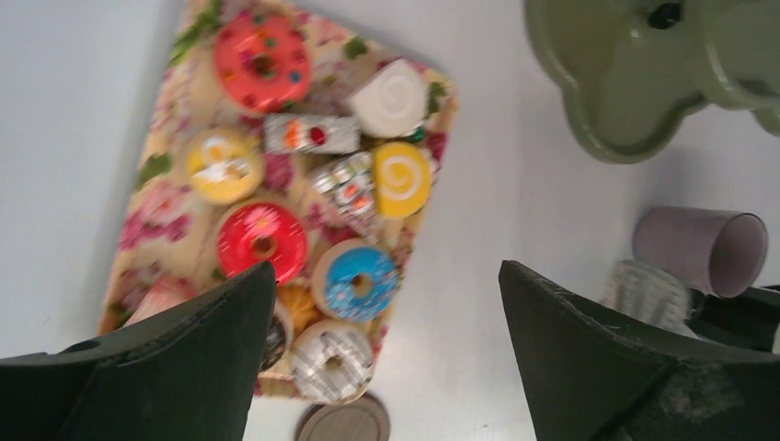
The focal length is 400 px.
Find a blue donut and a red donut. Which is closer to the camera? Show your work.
Blue donut: pixel (364, 261), depth ≈ 31.0 cm
Red donut: pixel (261, 57), depth ≈ 26.4 cm
Depths: 26.4 < 31.0
Answer: red donut
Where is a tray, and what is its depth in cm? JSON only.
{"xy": [166, 241], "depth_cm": 28.8}
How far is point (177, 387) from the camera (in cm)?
8.0
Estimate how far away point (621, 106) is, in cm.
41.1
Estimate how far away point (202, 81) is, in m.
0.278
